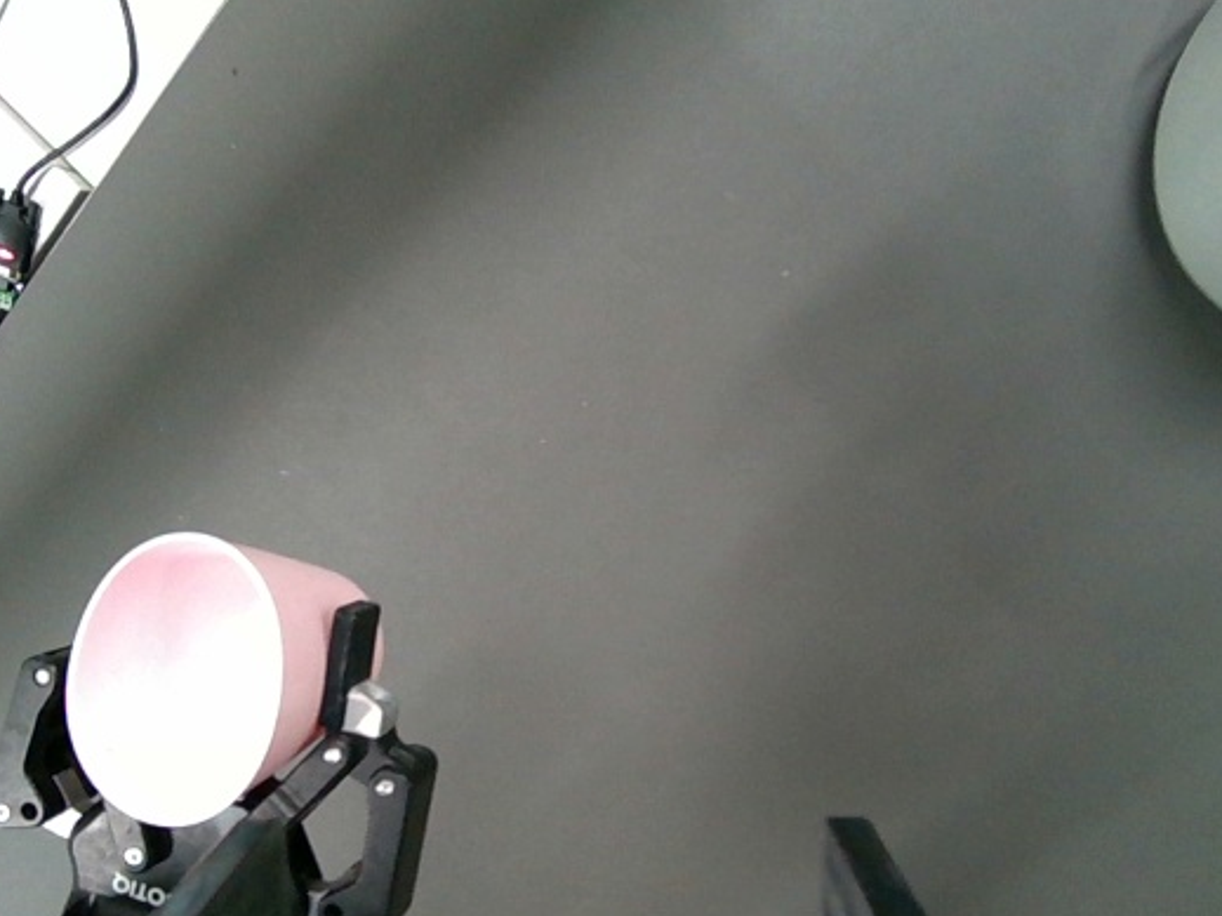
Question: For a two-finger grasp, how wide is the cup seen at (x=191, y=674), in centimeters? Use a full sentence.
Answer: Measured across, the cup seen at (x=191, y=674) comes to 8.4 centimeters.

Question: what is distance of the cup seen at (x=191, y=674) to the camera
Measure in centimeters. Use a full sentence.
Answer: Along the camera's viewing axis, the cup seen at (x=191, y=674) is 31.8 centimeters out.

